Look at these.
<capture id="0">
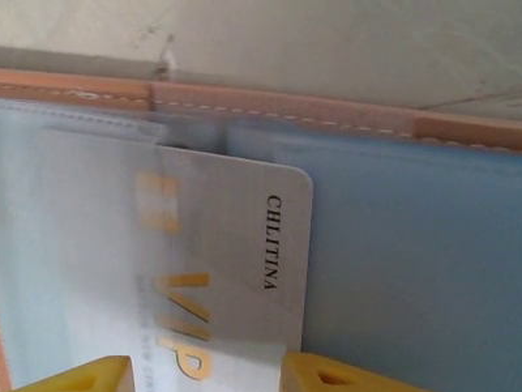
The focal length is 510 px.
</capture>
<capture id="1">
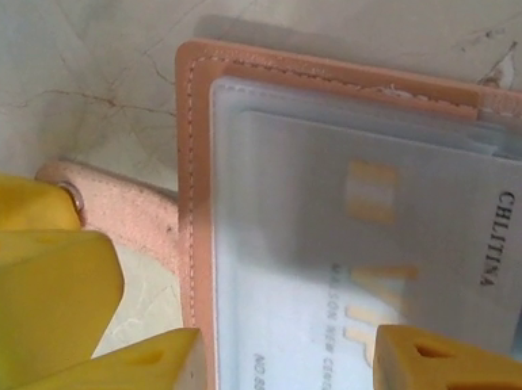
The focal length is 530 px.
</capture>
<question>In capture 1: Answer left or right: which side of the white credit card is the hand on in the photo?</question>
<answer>left</answer>
